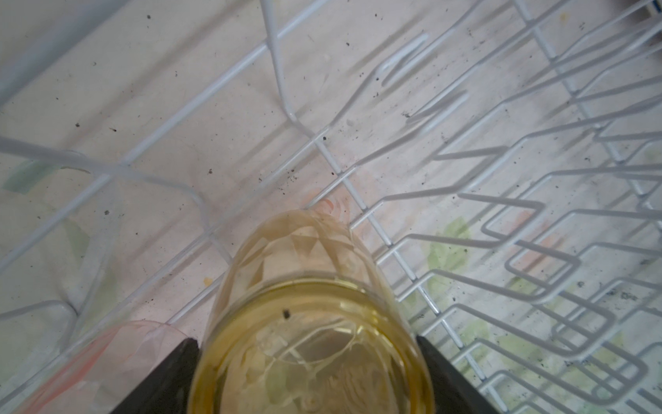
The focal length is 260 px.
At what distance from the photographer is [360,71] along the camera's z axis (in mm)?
179

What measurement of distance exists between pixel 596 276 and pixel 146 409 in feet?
0.92

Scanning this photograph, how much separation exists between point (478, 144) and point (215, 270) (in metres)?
0.20

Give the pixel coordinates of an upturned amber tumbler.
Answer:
(305,287)

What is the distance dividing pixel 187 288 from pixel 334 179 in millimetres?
121

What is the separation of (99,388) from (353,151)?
228 millimetres

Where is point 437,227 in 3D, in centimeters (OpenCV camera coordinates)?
(7.3, 1.3, 19.2)

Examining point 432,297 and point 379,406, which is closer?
point 379,406

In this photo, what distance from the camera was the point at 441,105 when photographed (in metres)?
0.19

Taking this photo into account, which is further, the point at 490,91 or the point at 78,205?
the point at 490,91

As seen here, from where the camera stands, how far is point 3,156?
148mm

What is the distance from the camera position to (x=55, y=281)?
15.7 cm

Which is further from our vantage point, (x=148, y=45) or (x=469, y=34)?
(x=469, y=34)

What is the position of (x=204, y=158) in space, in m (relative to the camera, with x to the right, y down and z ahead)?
(-0.084, -0.030, 0.167)

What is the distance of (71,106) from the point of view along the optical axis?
0.15 m

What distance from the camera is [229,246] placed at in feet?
0.56

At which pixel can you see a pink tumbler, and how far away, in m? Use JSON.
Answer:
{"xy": [102, 364], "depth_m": 0.164}

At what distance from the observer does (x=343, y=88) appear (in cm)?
17.8

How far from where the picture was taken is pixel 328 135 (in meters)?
0.18
